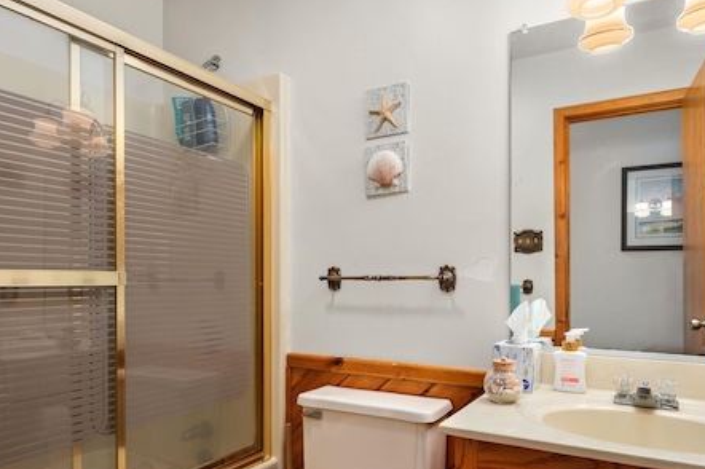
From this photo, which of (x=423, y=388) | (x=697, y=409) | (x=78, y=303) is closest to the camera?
(x=697, y=409)

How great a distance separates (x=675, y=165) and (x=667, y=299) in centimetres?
39

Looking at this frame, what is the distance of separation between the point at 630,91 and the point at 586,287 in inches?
23.6

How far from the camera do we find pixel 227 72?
2.31 m

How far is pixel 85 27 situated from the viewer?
4.81ft

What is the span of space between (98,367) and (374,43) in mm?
1452

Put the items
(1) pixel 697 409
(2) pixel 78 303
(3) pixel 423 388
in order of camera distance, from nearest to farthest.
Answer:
(1) pixel 697 409, (2) pixel 78 303, (3) pixel 423 388

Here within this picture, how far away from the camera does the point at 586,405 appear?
4.14ft

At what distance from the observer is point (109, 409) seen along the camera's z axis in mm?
1462

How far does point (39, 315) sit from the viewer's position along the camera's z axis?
4.37 feet

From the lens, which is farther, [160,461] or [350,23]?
[350,23]

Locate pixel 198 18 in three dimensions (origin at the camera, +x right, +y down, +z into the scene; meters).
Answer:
(-0.72, -1.01, 2.44)

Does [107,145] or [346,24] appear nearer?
[107,145]

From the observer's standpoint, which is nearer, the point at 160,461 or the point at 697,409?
the point at 697,409

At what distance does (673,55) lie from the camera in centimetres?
143

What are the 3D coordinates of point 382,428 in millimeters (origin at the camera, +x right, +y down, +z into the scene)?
(96, 627, 1554)

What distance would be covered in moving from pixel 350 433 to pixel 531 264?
82 cm

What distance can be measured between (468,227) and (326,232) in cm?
58

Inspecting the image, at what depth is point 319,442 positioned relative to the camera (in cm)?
167

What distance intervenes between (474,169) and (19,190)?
4.32 ft

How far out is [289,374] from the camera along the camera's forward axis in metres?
2.00

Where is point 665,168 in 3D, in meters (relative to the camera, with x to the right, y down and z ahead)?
(0.92, -0.19, 1.44)

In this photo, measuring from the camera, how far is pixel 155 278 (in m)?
1.62
